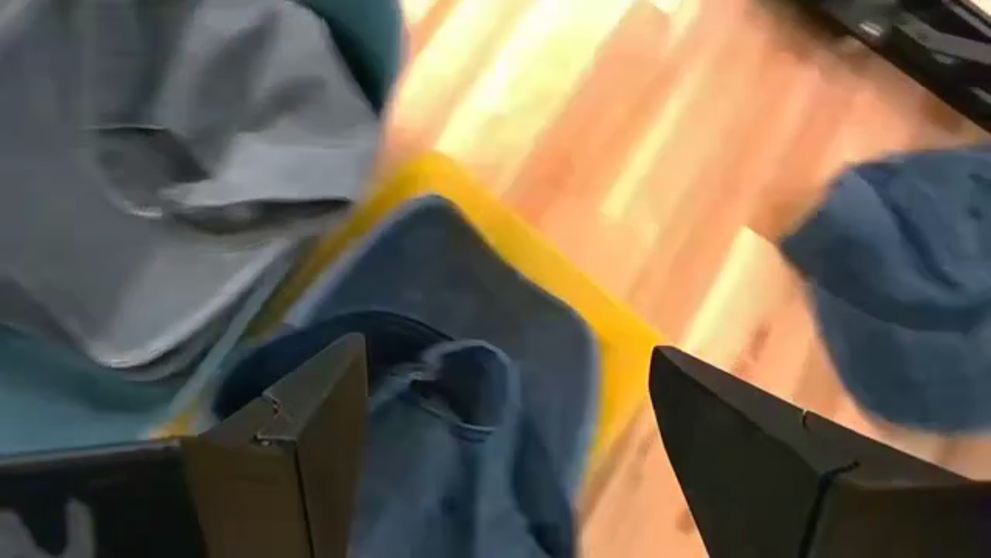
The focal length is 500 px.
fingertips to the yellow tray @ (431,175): 25.4 cm
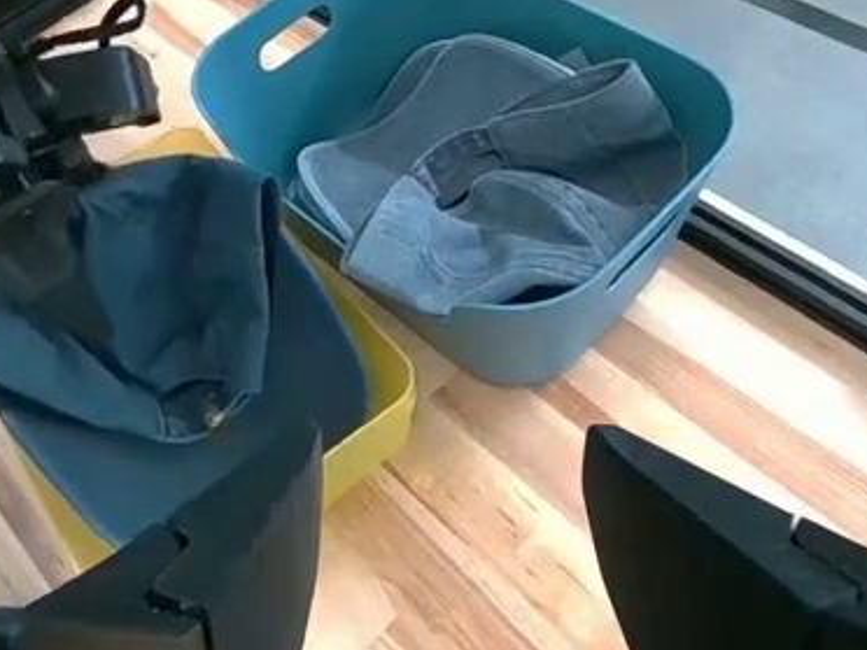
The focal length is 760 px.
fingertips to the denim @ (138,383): 29.8 cm
